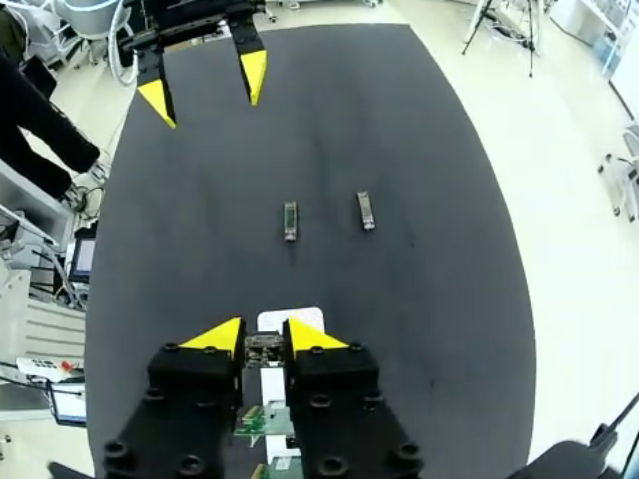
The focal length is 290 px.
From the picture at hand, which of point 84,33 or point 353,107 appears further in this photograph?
point 353,107

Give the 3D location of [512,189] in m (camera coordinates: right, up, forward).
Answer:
(1.033, 0.232, 1.265)

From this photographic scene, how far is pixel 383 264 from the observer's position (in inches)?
14.53

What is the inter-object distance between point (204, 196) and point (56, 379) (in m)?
0.575

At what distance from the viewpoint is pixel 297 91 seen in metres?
0.475

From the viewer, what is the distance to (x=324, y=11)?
5.985ft

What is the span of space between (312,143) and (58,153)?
57.51 inches

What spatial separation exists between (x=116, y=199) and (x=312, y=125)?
1.186ft

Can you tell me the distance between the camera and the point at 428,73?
1.618 feet

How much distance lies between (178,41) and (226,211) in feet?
0.815

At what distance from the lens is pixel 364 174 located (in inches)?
16.31

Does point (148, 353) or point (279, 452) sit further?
point (148, 353)

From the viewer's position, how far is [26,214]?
0.939 metres

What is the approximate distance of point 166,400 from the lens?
0.226ft

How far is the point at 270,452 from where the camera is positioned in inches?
11.21

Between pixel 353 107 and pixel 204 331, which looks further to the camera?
pixel 353 107

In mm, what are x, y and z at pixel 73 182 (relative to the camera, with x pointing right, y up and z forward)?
(-1443, 314, 1229)

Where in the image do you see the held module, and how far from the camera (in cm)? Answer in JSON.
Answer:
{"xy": [264, 353], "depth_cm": 12.4}
